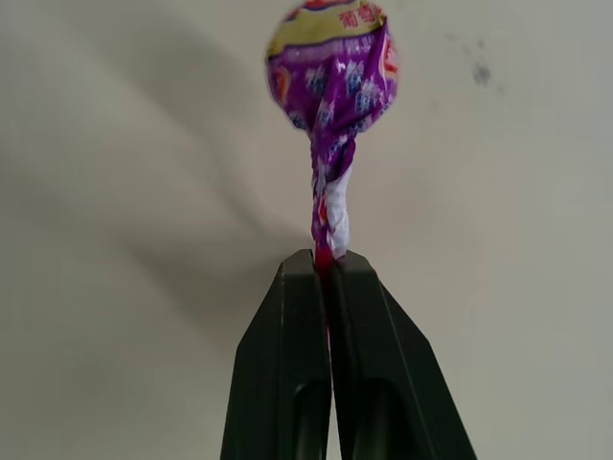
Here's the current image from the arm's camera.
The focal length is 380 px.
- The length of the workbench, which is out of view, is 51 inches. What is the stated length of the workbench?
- The stated length of the workbench is 51 inches.
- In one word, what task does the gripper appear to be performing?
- Grasping
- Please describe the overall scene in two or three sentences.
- A dark two-fingered gripper extends from the bottom of the view and holds a wrapped lollipop by its stick. The lollipop has a colourful, mostly purple wrapper. The background is a plain, pale surface with soft shadows and a few dark smudges.
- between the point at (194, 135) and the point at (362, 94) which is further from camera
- The point at (194, 135).
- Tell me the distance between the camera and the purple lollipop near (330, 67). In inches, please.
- 2.9 in.
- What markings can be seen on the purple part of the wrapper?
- The purple part of the wrapper bears a repeated pattern of small blue and white printed motifs.
